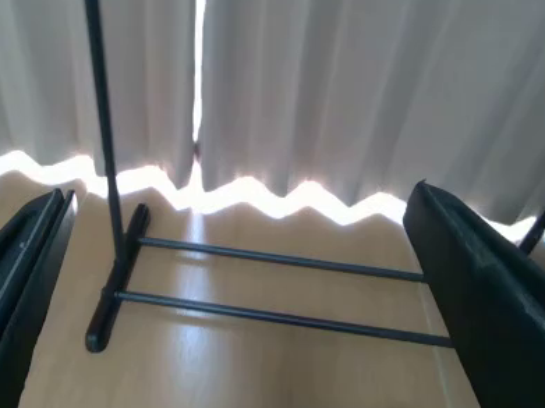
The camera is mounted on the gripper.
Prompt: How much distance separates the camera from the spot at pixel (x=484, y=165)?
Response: About 106.4 cm

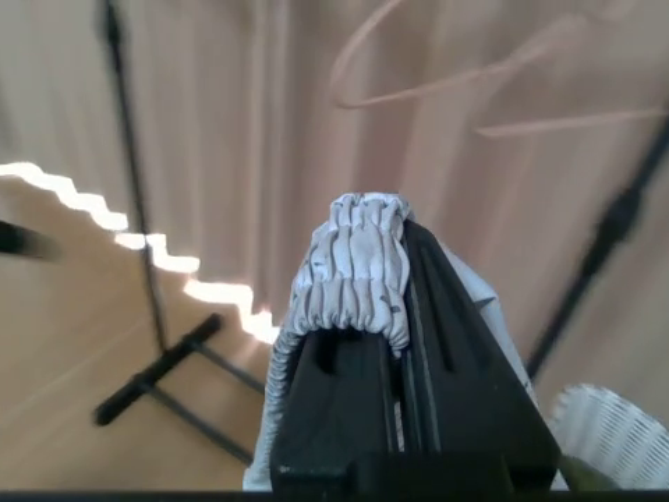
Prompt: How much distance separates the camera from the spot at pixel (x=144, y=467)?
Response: About 91.4 cm

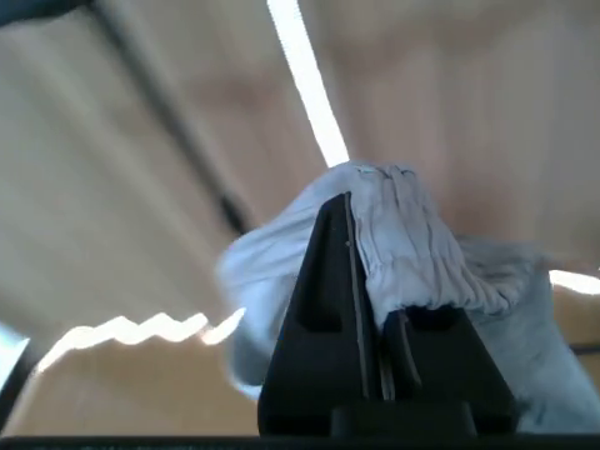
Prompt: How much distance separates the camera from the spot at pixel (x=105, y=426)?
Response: About 138.6 cm

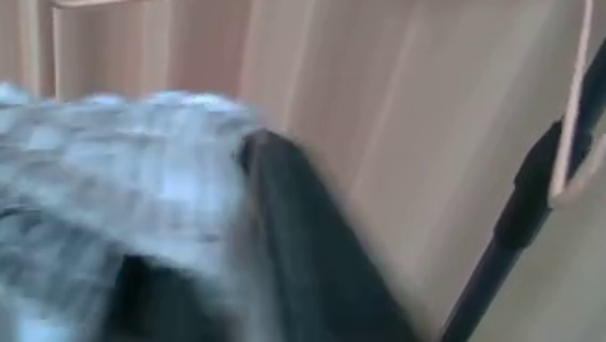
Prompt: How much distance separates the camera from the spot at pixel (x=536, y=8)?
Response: About 66.6 cm

